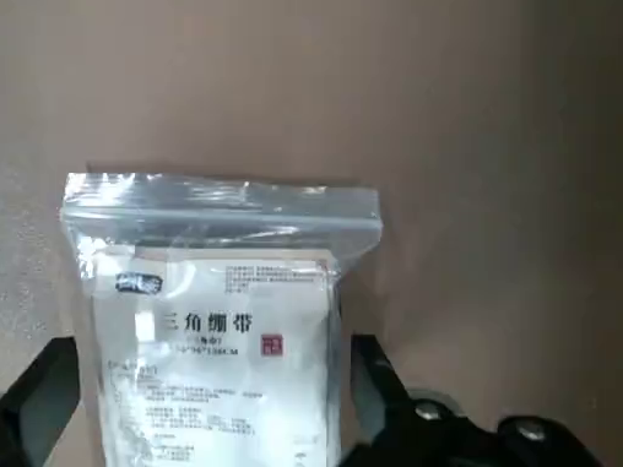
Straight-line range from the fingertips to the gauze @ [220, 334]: 2.2 centimeters.
